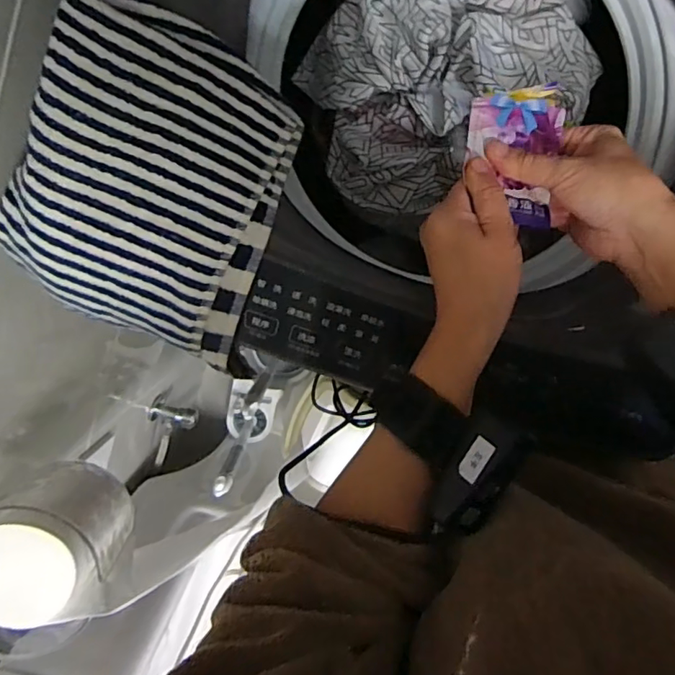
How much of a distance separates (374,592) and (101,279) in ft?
0.838

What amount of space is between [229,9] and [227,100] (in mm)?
84

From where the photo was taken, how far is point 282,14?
1.405 feet

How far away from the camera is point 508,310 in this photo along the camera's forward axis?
0.327 meters

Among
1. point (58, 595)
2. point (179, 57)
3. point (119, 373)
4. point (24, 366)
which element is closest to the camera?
point (179, 57)

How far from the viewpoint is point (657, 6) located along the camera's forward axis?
39.6 cm

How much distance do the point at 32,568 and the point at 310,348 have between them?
0.294 m

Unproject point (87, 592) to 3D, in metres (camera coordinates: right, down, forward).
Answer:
(-0.198, 0.203, 0.479)

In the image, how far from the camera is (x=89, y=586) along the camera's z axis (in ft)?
1.577

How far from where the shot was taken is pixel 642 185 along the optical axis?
0.930ft

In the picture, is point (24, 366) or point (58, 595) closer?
point (58, 595)

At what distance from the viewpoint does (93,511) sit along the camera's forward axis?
0.512 meters

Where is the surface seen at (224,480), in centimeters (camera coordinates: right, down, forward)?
(-17.8, 22.8, 91.8)

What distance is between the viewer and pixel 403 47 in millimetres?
480

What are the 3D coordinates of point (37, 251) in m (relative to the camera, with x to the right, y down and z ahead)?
(-0.192, -0.057, 0.364)

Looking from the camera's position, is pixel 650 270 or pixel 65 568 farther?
pixel 65 568

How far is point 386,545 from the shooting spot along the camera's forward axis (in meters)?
0.302

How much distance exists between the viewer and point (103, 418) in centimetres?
75.6

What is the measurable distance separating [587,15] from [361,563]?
587 mm

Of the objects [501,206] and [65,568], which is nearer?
[501,206]

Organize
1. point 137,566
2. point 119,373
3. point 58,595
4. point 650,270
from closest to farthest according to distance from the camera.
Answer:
1. point 650,270
2. point 58,595
3. point 137,566
4. point 119,373

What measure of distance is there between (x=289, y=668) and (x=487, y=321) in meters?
0.200

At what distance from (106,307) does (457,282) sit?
23.8cm
